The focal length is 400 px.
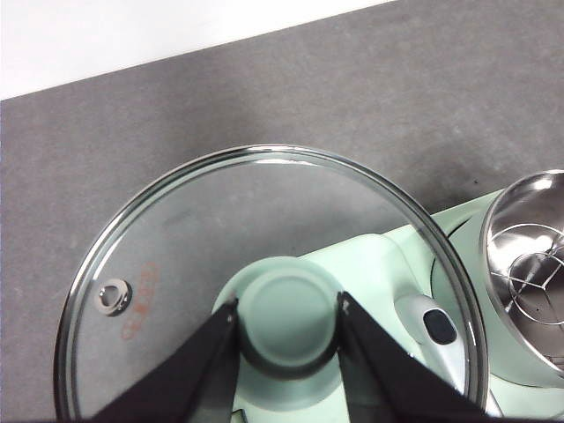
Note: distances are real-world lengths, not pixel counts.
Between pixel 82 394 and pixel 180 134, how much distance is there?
36.3cm

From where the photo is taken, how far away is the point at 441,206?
0.450 meters

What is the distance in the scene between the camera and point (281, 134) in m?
0.474

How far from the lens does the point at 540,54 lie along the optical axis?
1.785 ft

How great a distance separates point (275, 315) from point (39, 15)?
429mm

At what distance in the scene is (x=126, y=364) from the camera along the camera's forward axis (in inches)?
6.19

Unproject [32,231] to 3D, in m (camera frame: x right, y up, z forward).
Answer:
(-0.262, -0.020, 0.410)

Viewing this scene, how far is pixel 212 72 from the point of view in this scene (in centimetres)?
50.3

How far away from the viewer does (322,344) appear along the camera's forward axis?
0.352ft

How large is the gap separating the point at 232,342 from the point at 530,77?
57.6 centimetres

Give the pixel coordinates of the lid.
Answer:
(195, 239)

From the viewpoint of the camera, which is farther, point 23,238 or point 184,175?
point 23,238

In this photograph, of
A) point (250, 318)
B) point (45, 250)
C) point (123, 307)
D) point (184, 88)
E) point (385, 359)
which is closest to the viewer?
point (385, 359)

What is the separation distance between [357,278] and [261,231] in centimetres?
12.8

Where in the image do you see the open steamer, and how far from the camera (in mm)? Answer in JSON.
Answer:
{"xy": [528, 264], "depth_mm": 349}

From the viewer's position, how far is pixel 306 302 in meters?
0.112

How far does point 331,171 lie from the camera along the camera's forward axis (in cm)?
17.9

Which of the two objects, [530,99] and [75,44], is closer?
[75,44]

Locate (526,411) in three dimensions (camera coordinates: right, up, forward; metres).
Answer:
(0.192, -0.161, 0.323)
